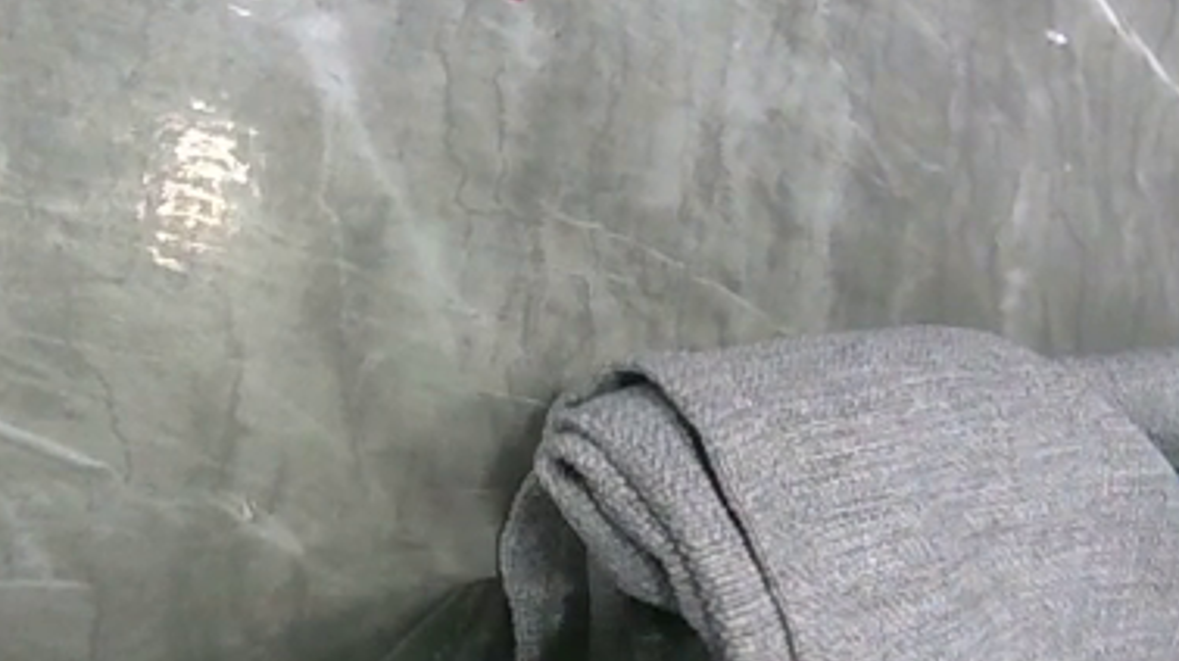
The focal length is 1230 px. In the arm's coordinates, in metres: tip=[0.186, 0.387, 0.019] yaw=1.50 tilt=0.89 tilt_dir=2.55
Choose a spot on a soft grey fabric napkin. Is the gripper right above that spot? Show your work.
Soft grey fabric napkin: at (934, 540)
Spot straight below the gripper: (556, 616)
Offset right in the image: about 0.046 m
Offset up in the image: about 0.007 m
Image right, in the arm's axes = (cos(yaw), sin(yaw)) = (cos(1.50), sin(1.50)) = (0.071, 0.997)
Image up, in the arm's axes = (-sin(yaw), cos(yaw)) = (-0.997, 0.071)
Move = offset right * image right + offset up * image up = 0.046 * (0.071, 0.997) + 0.007 * (-0.997, 0.071) = (-0.004, 0.046) m
New position = tip + move = (0.186, 0.387) + (-0.004, 0.046) = (0.182, 0.433) m
Distance to move = sqrt((-0.004)^2 + 0.046^2) = 0.046 m
Lined up (within 0.02 m)? 0.046 >= 0.02, so no
